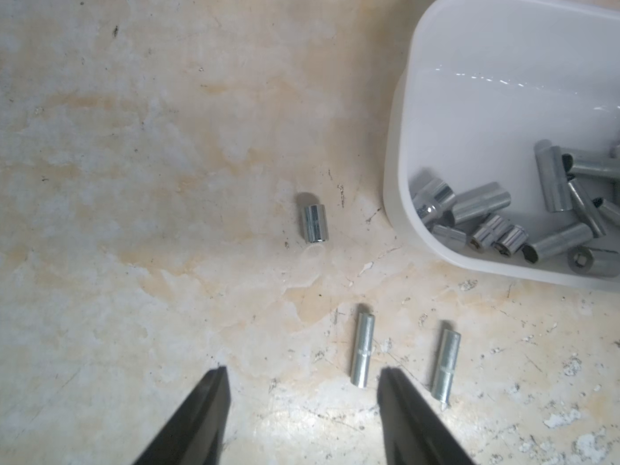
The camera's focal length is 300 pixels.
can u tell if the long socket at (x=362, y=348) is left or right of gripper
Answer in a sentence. To line up with the long socket at (x=362, y=348), the gripper must shift right.
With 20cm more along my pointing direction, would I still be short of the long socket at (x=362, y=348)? No
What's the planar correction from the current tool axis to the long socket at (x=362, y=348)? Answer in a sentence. The in-plane displacement from the gripper axis to the long socket at (x=362, y=348) amounts to 3.6cm right and 8.8cm down.
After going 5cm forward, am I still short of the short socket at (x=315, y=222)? Yes
